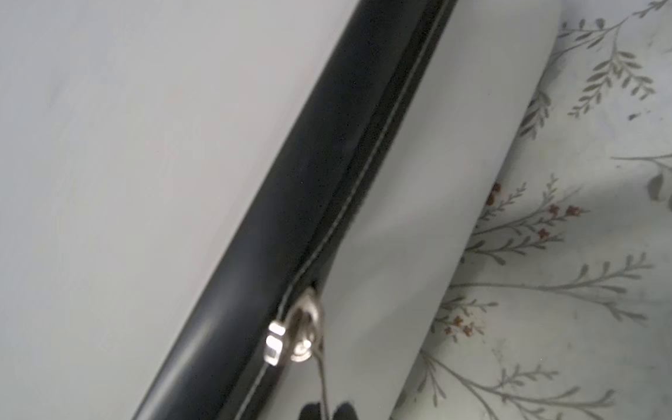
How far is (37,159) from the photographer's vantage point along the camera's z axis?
65 millimetres

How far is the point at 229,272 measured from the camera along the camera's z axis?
0.074 meters

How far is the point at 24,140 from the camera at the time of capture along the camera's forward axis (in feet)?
0.209

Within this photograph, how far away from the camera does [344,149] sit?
0.078 m

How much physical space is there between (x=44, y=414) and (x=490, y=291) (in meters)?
0.154

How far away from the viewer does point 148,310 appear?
0.075 metres

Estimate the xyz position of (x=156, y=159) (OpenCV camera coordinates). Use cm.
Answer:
(-3.3, -0.9, 7.1)

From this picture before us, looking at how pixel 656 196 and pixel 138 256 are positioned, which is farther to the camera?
pixel 656 196

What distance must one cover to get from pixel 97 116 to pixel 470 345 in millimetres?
157

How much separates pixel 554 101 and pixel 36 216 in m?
0.190

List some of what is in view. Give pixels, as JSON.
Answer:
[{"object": "black zipper band", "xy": [337, 133]}, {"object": "silver slider", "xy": [297, 337]}]

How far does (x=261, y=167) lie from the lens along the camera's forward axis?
78 mm

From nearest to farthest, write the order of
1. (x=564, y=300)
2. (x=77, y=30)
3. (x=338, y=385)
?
1. (x=77, y=30)
2. (x=338, y=385)
3. (x=564, y=300)

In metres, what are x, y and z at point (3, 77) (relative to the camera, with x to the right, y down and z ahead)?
(-0.053, -0.020, 0.062)

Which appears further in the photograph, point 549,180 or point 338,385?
point 549,180

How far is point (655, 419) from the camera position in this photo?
124 mm

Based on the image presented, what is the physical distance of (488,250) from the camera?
0.580 ft

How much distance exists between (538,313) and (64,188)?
159 mm
